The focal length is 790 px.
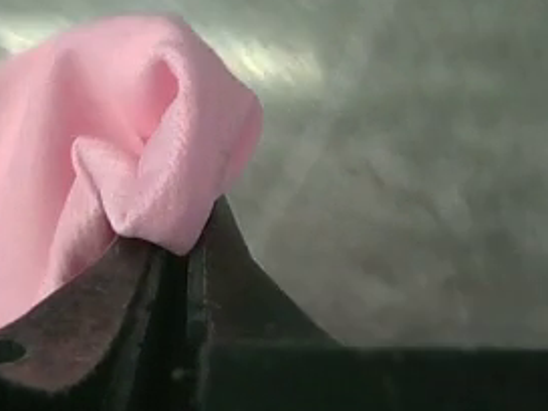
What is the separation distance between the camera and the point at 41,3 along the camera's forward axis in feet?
1.36

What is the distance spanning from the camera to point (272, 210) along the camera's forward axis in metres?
0.39

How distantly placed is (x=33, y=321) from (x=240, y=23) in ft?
1.05

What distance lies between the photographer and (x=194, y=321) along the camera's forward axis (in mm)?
87

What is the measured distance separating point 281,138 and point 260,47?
4.6cm

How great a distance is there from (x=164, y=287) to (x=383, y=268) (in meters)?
0.29

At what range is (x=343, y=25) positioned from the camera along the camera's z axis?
0.38 meters

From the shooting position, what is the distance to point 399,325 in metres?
0.38

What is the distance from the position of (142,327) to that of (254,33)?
12.56 inches

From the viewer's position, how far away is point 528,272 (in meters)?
0.37

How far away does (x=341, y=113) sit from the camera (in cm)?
38.1

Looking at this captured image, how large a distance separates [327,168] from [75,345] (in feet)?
1.02

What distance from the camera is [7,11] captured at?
16.54 inches

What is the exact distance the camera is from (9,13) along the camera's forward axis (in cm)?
42.0

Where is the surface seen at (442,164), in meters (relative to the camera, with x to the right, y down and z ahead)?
(0.077, -0.020, 0.372)

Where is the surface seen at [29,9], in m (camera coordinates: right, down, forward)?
(-0.134, -0.107, 0.417)

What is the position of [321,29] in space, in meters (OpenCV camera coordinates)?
(0.023, -0.086, 0.380)
